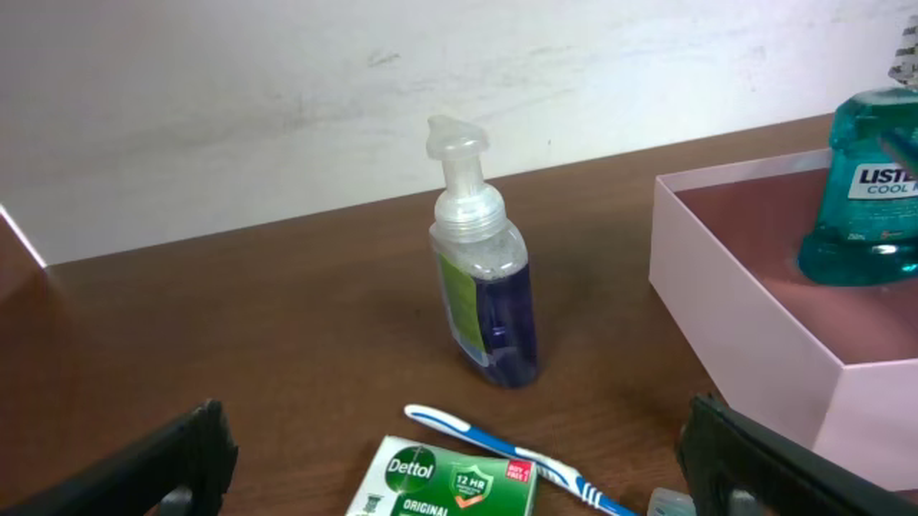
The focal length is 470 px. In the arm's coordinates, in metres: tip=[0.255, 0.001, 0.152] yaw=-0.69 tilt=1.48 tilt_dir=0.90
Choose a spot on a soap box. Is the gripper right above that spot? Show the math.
Soap box: at (459, 486)
Where the gripper would land: below the image
Error right in the image ≈ -0.023 m
Error up in the image ≈ 0.073 m
Image right, in the arm's axes = (cos(yaw), sin(yaw)) = (cos(-0.69), sin(-0.69)) = (0.771, -0.637)
Image up, in the arm's axes = (-sin(yaw), cos(yaw)) = (0.637, 0.771)
Move = error right × image right + error up × image up = -0.023 × (0.771, -0.637) + 0.073 × (0.637, 0.771) = (0.029, 0.071) m
New position = tip + move = (0.255, 0.001) + (0.029, 0.071) = (0.284, 0.072) m
Distance to move = √(0.029² + 0.071²) = 0.077 m
Lined up (within 0.02 m)? 0.077 ≥ 0.02, so no
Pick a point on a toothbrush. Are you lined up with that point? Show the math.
Toothbrush: at (494, 442)
Where the gripper would land: below the image
Error right in the image ≈ -0.006 m
Error up in the image ≈ 0.113 m
Image right, in the arm's axes = (cos(yaw), sin(yaw)) = (cos(-0.69), sin(-0.69)) = (0.771, -0.637)
Image up, in the arm's axes = (-sin(yaw), cos(yaw)) = (0.637, 0.771)
Move = error right × image right + error up × image up = -0.006 × (0.771, -0.637) + 0.113 × (0.637, 0.771) = (0.067, 0.091) m
New position = tip + move = (0.255, 0.001) + (0.067, 0.091) = (0.322, 0.092) m
Distance to move = √(0.067² + 0.091²) = 0.113 m
Lined up (within 0.02 m)? 0.113 ≥ 0.02, so no
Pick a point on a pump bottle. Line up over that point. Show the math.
Pump bottle: at (484, 271)
Where the gripper would land: below the image
Error right in the image ≈ 0.002 m
Error up in the image ≈ 0.159 m
Image right, in the arm's axes = (cos(yaw), sin(yaw)) = (cos(-0.69), sin(-0.69)) = (0.771, -0.637)
Image up, in the arm's axes = (-sin(yaw), cos(yaw)) = (0.637, 0.771)
Move = error right × image right + error up × image up = 0.002 × (0.771, -0.637) + 0.159 × (0.637, 0.771) = (0.103, 0.121) m
New position = tip + move = (0.255, 0.001) + (0.103, 0.121) = (0.358, 0.122) m
Distance to move = √(0.103² + 0.121²) = 0.159 m
Lined up before moving (within 0.02 m)? 0.159 ≥ 0.02, so no
